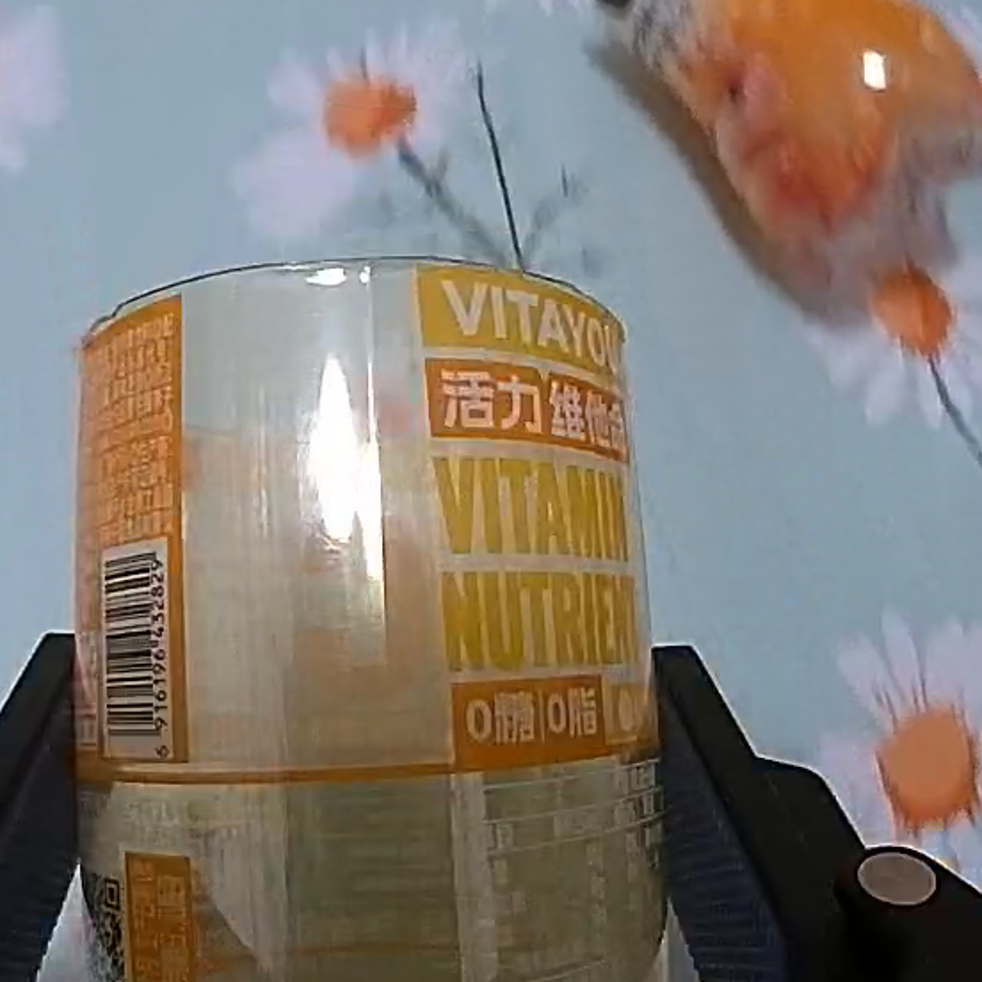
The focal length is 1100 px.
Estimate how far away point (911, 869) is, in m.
0.074
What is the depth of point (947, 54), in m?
0.190
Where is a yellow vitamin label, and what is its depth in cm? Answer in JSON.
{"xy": [159, 888], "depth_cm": 8.3}
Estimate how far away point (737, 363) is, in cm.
22.3
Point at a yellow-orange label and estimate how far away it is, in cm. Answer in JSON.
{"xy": [128, 422], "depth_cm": 9.7}
